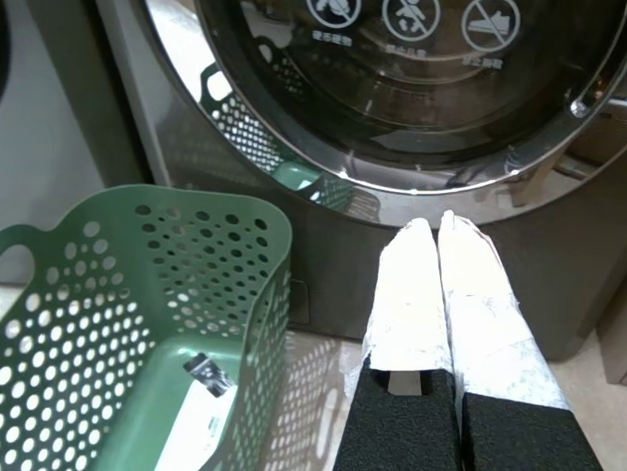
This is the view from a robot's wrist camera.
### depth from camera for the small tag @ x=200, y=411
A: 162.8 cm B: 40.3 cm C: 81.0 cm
C: 81.0 cm

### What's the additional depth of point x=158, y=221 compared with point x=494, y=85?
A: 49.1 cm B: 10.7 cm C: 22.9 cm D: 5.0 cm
C: 22.9 cm

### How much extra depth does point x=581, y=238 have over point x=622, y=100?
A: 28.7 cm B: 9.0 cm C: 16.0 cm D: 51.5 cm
C: 16.0 cm

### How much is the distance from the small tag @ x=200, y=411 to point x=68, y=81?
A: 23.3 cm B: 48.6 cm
B: 48.6 cm

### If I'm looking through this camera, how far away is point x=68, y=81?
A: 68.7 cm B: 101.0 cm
A: 68.7 cm

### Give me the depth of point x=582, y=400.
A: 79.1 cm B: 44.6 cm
A: 79.1 cm

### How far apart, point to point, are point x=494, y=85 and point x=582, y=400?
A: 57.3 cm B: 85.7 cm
A: 57.3 cm

